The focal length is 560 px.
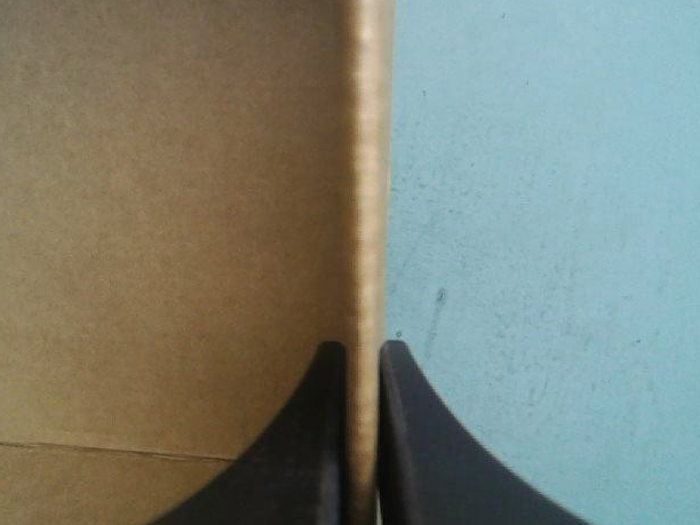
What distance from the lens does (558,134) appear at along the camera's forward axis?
39.9 cm

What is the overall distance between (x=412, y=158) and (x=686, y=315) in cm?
21.2

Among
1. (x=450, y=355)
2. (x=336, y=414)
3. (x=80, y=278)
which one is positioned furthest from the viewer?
(x=450, y=355)

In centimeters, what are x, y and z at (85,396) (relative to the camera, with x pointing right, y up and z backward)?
(-8.3, -4.2, -18.2)

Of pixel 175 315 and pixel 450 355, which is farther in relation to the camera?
pixel 450 355

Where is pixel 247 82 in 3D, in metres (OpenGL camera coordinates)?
(-0.028, 0.049, -0.152)

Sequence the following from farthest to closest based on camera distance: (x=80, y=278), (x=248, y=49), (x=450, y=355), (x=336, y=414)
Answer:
(x=450, y=355)
(x=80, y=278)
(x=248, y=49)
(x=336, y=414)

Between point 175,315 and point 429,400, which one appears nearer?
point 429,400

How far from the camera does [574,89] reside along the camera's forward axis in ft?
1.33

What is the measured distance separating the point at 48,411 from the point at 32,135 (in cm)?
8.7

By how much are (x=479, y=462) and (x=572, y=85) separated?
391mm

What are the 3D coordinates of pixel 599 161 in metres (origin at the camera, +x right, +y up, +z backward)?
(0.176, 0.071, -0.397)

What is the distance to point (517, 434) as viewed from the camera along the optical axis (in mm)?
363

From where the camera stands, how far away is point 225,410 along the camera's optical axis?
0.590ft

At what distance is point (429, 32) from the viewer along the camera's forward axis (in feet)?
1.33

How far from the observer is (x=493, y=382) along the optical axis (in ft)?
1.20

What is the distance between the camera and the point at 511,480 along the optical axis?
7.4cm

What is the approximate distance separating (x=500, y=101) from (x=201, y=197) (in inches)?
11.76

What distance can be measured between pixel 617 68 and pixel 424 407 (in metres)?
0.40

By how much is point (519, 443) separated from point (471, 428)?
0.104 ft

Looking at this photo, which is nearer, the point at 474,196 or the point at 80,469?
the point at 80,469

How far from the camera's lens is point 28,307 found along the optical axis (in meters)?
0.17

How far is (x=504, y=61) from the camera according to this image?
0.41m
